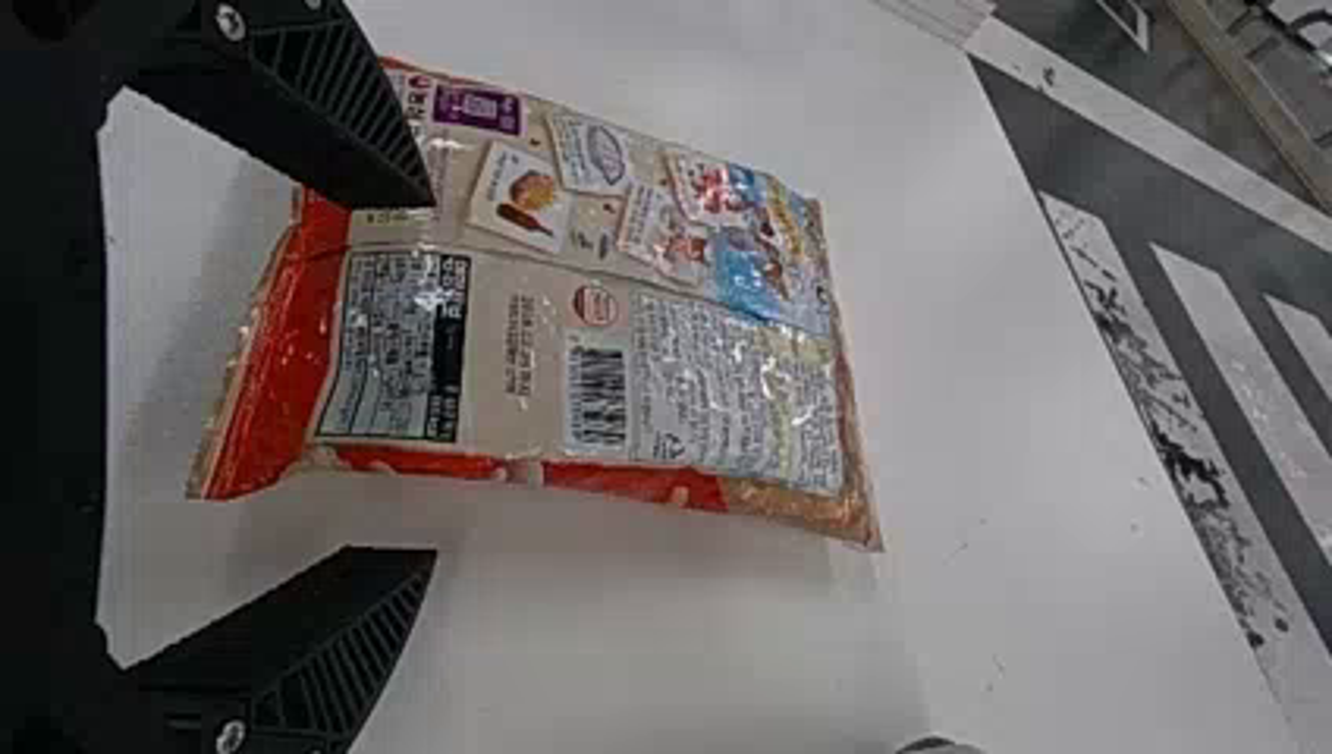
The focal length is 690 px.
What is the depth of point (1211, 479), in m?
2.11
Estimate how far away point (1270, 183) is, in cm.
459.9
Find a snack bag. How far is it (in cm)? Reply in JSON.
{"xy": [567, 331], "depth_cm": 20.7}
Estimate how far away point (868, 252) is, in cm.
40.4
